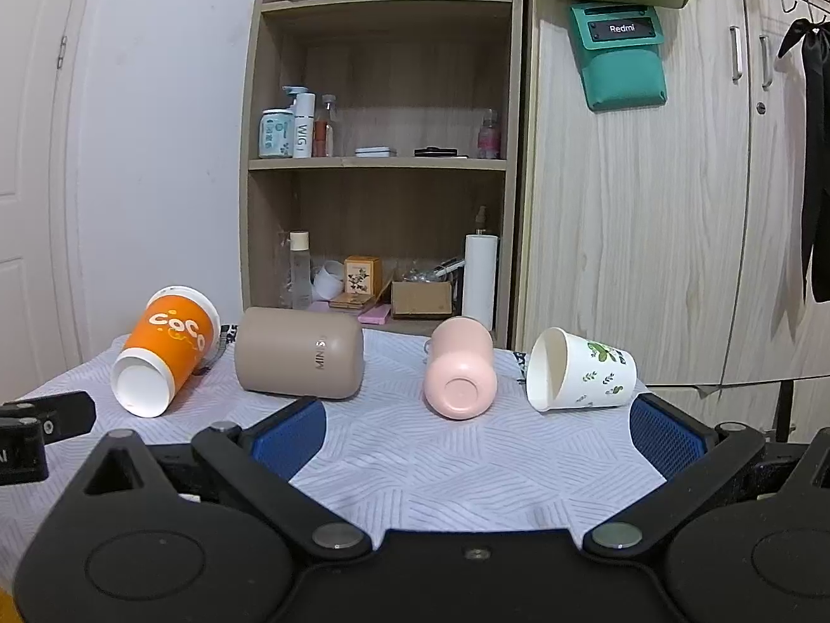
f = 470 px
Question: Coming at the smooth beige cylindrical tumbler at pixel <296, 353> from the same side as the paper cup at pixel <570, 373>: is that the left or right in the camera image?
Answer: Right.

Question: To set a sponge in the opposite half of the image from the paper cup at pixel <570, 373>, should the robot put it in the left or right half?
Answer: Left.

